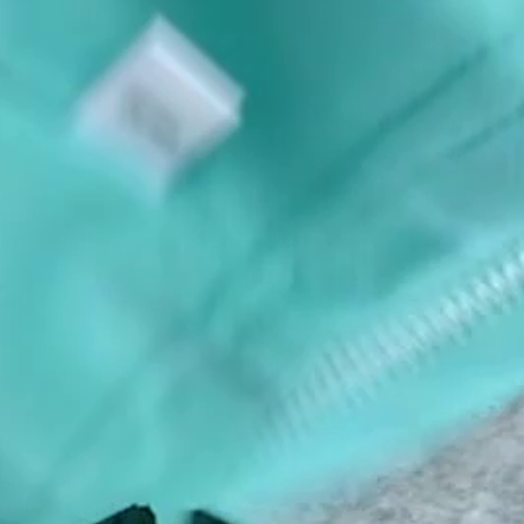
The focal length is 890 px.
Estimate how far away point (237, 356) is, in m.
0.139
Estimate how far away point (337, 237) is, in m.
0.135
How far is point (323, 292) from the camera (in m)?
0.136
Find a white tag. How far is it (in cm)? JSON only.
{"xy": [176, 114], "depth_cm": 13.2}
